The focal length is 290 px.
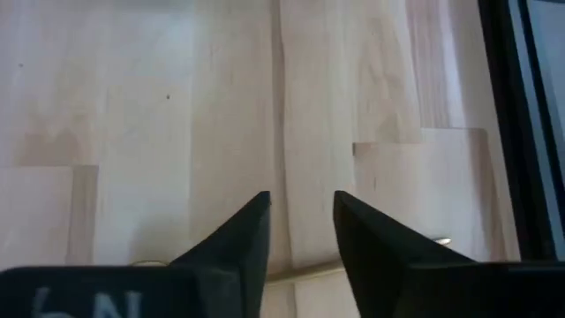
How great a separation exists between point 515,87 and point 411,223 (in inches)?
4.04

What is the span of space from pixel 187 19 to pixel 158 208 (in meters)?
0.102

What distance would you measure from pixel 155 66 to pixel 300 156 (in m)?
0.090

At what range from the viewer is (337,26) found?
0.554 ft

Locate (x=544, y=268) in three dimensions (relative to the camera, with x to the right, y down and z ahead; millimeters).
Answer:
(33, 14, 36)

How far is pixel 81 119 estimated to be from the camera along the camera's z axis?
141mm

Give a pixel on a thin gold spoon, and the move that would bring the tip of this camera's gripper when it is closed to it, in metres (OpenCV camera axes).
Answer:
(304, 270), offset (0.001, 0.039, 0.034)

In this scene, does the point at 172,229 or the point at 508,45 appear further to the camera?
the point at 508,45

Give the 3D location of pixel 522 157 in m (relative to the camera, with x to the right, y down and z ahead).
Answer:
(0.138, 0.001, 0.162)

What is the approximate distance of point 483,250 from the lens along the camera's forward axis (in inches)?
6.18

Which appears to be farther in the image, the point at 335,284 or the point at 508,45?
the point at 508,45

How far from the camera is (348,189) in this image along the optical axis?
15.3 centimetres

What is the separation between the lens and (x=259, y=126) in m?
0.152

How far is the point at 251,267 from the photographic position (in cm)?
6.2

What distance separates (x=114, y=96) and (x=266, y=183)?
3.50 inches

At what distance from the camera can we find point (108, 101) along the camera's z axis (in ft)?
0.472

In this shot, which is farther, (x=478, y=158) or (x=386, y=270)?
(x=478, y=158)

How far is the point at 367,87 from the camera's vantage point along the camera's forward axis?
0.165 metres
